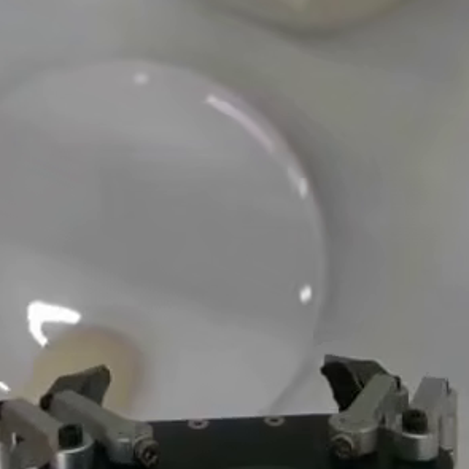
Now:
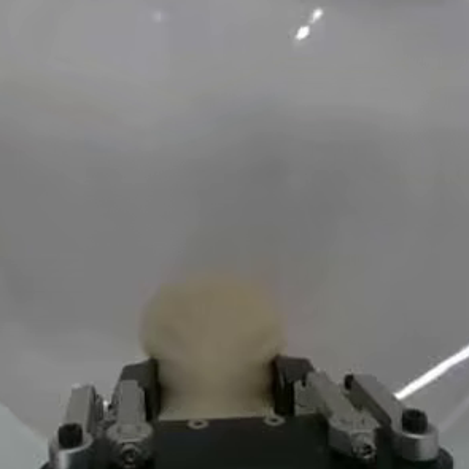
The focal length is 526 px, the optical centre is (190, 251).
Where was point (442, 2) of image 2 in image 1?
[276, 194]
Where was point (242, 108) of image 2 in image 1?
[138, 228]
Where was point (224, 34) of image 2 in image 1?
[139, 181]
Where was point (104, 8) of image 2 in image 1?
[68, 148]
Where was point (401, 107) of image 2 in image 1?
[236, 251]
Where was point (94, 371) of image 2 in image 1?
[8, 366]
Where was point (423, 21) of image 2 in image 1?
[262, 202]
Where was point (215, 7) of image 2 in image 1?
[137, 163]
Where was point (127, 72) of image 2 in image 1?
[73, 189]
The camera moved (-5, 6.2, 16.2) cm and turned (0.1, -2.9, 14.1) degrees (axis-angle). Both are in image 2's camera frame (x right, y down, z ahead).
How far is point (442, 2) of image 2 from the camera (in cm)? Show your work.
Same point in image 1: (276, 194)
Lens distortion: small
Without the rotation = (276, 194) rotated by (-0.1, 2.9, -14.1) degrees = (287, 172)
Shift in y = 172 − 2 = 170 px
Pixels from centre = 172 − 251 = -79 px
Depth = (focal length × move down − pixels from centre × move ahead) / shift = (526 × 6.2 − (-79) × 16.2) / 170 = (3261.2 − (-1279.8)) / 170 = 4541 / 170 = 26.7 cm
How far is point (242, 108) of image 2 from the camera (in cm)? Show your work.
Same point in image 1: (138, 228)
Lens distortion: small
Without the rotation = (138, 228) rotated by (-0.1, 2.9, -14.1) degrees = (161, 239)
Shift in y = 239 − 108 = 131 px
Pixels from centre = 239 − 251 = -12 px
Depth = (focal length × move down − pixels from centre × move ahead) / shift = (526 × 6.2 − (-12) × 16.2) / 131 = (3261.2 − (-194.4)) / 131 = 3455.6 / 131 = 26.4 cm
